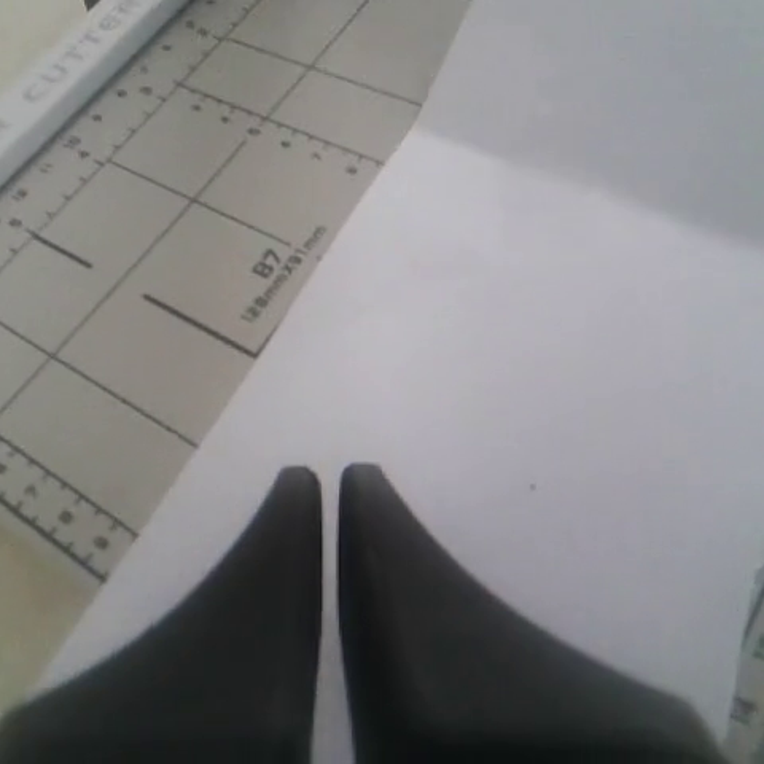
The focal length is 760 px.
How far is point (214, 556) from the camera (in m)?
0.14
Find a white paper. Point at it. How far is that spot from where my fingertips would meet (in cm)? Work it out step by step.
Where the fingertips would meet: at (318, 526), depth ≈ 12.1 cm
White paper: at (588, 378), depth ≈ 14.6 cm
Forward = object depth - fingertip depth = 14.6 - 12.1 = 2.5 cm
Right of the fingertips ≈ 5.1 cm
Down from the fingertips ≈ -2.3 cm
Straight-line distance = sqrt(forward^2 + right^2 + down^2) = sqrt(2.5^2 + 5.1^2 + (-2.3)^2) = 6.1 cm
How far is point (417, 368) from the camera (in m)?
0.15
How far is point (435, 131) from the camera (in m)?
0.18
